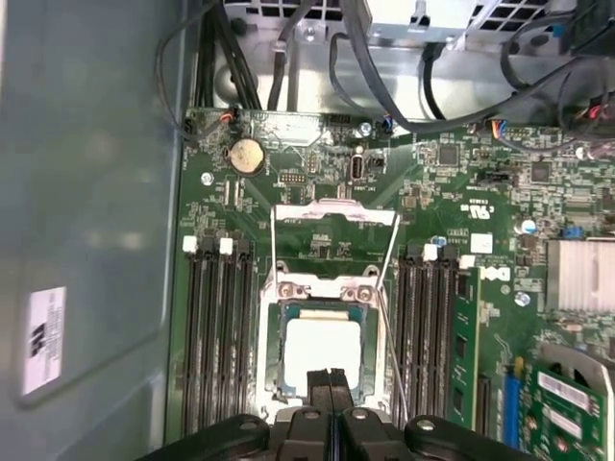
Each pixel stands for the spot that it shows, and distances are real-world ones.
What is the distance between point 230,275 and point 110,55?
12.5 cm

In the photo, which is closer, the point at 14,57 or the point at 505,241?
the point at 14,57

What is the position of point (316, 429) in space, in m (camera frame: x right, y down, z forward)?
(0.003, 0.051, 0.099)

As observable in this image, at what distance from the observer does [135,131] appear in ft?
0.568

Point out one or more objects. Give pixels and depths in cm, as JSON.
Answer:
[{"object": "cpu", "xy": [322, 349], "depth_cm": 21.9}]

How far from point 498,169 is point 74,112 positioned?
223 mm

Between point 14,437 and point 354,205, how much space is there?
17.9 cm

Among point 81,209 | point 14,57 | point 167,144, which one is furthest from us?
point 167,144

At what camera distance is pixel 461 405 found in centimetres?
20.7

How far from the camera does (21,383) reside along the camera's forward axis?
108mm

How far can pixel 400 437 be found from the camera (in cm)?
9.9

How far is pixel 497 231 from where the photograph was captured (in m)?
0.232

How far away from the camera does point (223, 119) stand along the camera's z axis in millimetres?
212

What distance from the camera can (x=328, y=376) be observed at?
0.153 m

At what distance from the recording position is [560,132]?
0.235 metres

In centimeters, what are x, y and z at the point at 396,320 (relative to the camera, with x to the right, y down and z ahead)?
(5.4, 5.1, 22.6)

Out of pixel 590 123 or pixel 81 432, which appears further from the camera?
pixel 590 123

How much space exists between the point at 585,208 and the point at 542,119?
0.210 feet
